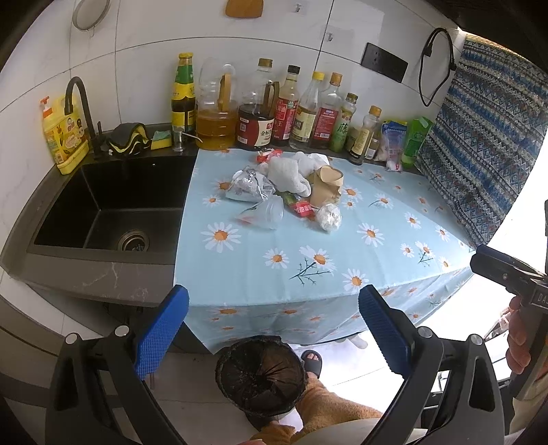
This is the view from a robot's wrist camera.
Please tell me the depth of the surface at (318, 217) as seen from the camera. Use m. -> About 0.388 metres
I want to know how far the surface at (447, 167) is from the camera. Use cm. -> About 58.1 centimetres
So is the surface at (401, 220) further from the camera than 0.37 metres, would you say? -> Yes
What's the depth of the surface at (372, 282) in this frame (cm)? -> About 34.3 centimetres
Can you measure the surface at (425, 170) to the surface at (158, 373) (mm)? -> About 1584 millimetres
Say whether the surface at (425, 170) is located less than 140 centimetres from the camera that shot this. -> Yes
